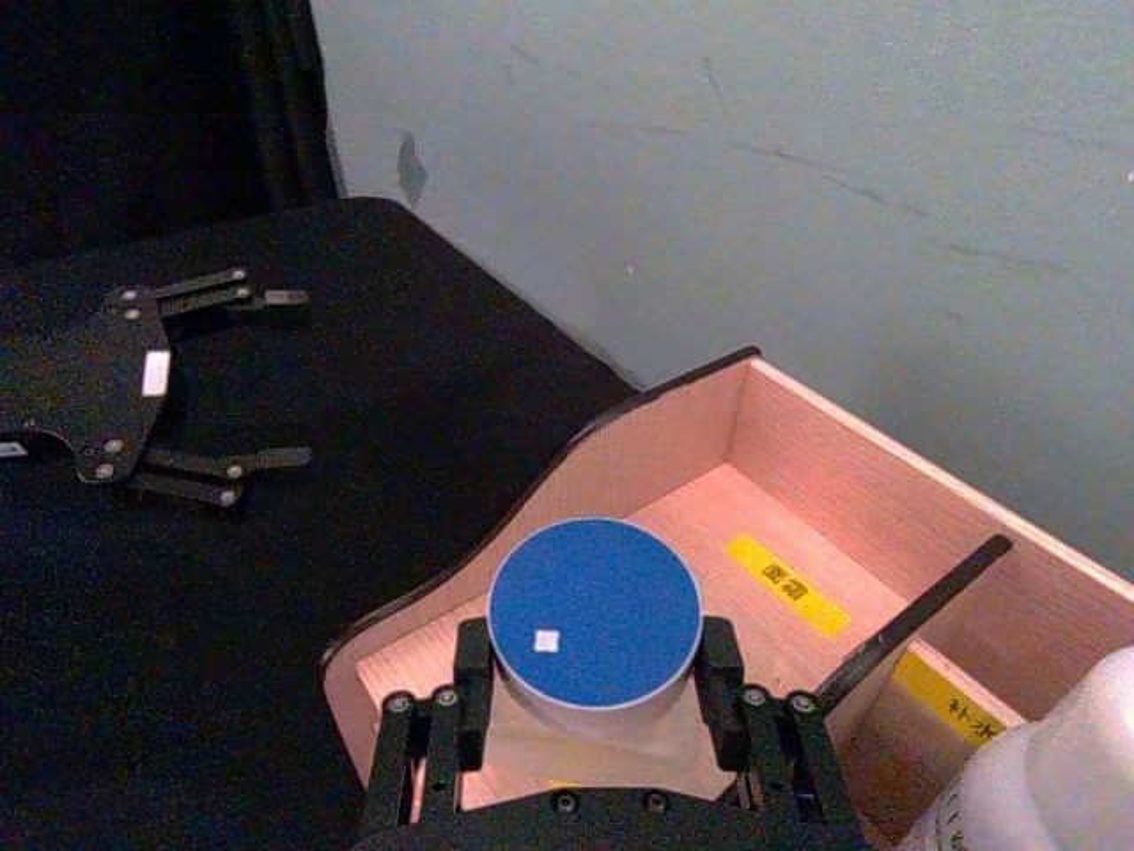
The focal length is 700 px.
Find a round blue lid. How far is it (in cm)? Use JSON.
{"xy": [592, 601], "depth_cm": 15.1}
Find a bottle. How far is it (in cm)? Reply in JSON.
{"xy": [1049, 788], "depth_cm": 11.3}
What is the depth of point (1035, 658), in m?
0.214
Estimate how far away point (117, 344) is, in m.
0.265
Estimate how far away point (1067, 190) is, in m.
0.236
